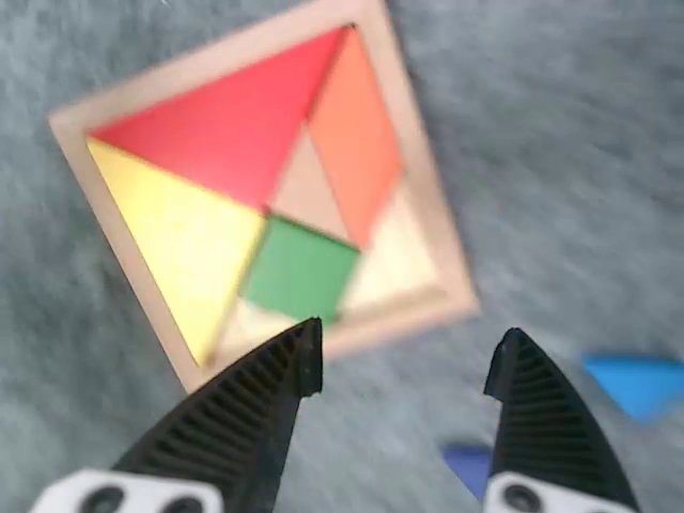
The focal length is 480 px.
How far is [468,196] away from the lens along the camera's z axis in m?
0.177

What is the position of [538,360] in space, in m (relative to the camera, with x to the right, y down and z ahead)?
(0.042, 0.023, 0.109)

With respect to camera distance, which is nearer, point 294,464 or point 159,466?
point 159,466

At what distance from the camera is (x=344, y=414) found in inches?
8.28

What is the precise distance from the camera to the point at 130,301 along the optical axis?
201mm

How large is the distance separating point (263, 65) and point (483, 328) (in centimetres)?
12.8

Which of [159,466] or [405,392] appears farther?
[405,392]

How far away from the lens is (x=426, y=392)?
0.671 ft

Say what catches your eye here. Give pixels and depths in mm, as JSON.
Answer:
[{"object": "green square", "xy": [300, 273], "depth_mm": 181}, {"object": "tray", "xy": [426, 192], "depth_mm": 169}]

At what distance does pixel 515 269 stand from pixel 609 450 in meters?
0.106

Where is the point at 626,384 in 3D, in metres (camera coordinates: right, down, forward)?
(0.106, 0.049, 0.187)

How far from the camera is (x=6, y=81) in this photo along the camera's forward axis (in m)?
0.178

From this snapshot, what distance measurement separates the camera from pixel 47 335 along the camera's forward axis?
208mm

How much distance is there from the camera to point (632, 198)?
0.572 feet

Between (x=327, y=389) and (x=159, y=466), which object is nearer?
(x=159, y=466)

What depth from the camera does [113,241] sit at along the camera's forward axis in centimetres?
18.1

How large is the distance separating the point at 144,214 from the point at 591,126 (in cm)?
16.2

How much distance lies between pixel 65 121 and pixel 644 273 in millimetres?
217
